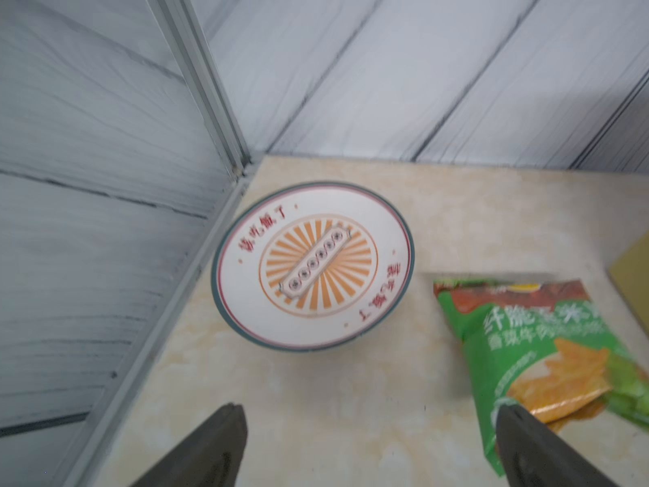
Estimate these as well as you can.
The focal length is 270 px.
TCP to the green snack packet at pixel x=553, y=358 along tool axis: 3 inches
TCP to the patterned plate at pixel x=312, y=266 along tool axis: 7 inches
L/R of the green snack packet at pixel x=553, y=358 w.r.t. gripper: right
the patterned plate at pixel x=312, y=266 horizontal side vs hand: left
